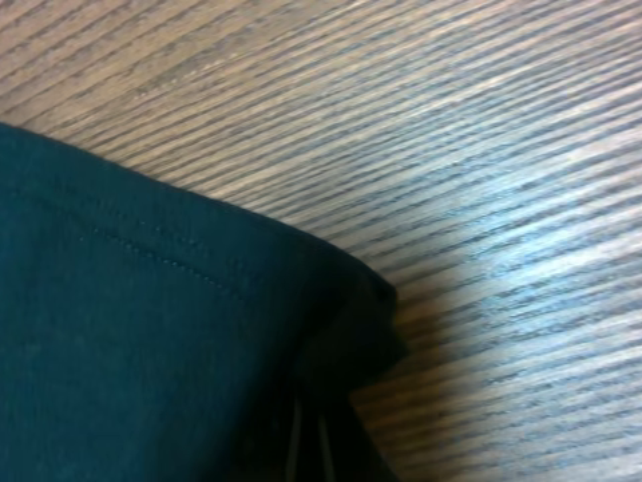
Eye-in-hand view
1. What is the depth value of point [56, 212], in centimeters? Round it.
~12 cm
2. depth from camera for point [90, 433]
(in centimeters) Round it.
~11 cm
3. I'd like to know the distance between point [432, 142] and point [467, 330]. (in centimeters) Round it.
~4 cm
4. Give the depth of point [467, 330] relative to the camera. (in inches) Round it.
~4 in
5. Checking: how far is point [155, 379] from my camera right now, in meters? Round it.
~0.11 m
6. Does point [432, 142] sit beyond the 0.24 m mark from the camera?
no
